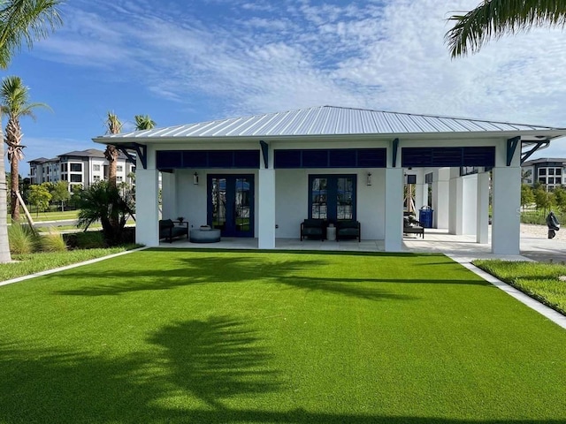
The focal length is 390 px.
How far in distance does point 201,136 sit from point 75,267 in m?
5.34

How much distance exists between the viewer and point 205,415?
305cm

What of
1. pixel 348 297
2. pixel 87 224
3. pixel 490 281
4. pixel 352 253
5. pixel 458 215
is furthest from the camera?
pixel 458 215

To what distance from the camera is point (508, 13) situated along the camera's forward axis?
283 inches

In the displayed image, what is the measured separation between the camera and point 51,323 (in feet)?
17.1

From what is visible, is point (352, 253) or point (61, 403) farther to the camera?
point (352, 253)

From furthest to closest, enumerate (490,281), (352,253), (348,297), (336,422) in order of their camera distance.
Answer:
(352,253), (490,281), (348,297), (336,422)

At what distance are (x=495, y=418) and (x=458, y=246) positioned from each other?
1191 centimetres

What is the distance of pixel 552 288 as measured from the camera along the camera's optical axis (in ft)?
23.0

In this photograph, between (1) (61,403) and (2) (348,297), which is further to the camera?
(2) (348,297)

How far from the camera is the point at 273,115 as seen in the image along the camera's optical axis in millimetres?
16516

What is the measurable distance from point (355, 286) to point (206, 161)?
797cm

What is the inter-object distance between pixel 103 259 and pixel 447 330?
29.6 ft

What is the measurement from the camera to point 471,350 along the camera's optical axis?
4.37 meters

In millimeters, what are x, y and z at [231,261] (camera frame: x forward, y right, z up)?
(10586, -1398, -1326)

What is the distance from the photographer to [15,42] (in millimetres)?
10422

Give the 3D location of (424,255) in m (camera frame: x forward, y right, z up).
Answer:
(11.59, 4.17, -1.30)

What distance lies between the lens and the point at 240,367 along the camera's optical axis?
3.89 meters

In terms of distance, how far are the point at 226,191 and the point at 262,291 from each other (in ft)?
33.3

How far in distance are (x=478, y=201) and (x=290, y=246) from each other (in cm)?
801

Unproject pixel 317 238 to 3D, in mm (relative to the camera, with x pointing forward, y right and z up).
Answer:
(15531, 1385, -1069)

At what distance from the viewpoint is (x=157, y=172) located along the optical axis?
13.7 m

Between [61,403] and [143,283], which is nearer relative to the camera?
[61,403]
